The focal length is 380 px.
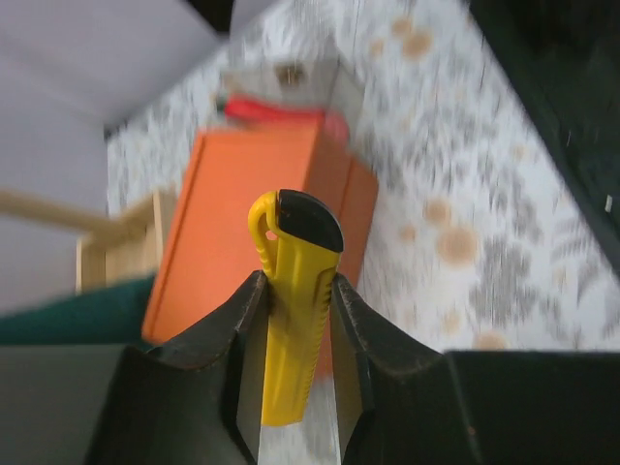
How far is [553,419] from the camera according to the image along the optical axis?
30mm

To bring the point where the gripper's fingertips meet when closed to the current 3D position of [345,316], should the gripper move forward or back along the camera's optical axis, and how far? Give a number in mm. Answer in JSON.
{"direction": "back", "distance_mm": 50}

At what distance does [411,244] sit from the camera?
41.6 centimetres

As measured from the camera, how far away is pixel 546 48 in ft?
1.267

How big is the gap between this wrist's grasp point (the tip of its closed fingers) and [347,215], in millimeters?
260

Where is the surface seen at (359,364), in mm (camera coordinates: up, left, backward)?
(-23, -10, -67)

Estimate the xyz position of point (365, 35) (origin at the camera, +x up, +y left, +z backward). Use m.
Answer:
(0.275, -0.087, -0.517)

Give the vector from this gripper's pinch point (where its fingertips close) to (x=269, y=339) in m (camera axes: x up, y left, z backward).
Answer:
(-0.024, 0.012, -0.004)

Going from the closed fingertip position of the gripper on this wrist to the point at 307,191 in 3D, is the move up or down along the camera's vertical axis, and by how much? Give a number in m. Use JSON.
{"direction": "up", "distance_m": 0.058}

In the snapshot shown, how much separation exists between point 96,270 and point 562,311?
2.331 ft

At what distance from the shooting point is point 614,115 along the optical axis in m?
0.341

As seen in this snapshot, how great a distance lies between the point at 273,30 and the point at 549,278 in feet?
1.785

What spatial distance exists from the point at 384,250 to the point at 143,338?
0.276 meters

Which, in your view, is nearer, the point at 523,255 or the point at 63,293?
the point at 523,255

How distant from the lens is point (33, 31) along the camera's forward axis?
0.635 meters

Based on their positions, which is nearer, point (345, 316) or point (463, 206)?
point (345, 316)

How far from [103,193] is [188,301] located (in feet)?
1.787

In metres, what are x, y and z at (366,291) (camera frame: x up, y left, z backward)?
(-0.062, -0.073, -0.431)

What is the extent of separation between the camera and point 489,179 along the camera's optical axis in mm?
387

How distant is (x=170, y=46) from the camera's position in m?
0.711

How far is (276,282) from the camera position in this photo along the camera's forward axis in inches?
5.42

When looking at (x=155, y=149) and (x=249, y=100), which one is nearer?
(x=249, y=100)

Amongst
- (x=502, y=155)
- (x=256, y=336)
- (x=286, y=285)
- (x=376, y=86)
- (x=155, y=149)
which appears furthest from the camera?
(x=155, y=149)

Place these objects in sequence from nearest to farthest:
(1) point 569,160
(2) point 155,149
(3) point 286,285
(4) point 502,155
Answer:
(3) point 286,285, (1) point 569,160, (4) point 502,155, (2) point 155,149

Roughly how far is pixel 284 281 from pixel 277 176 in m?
0.222

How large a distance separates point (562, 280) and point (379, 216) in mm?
190

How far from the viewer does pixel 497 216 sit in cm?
37.5
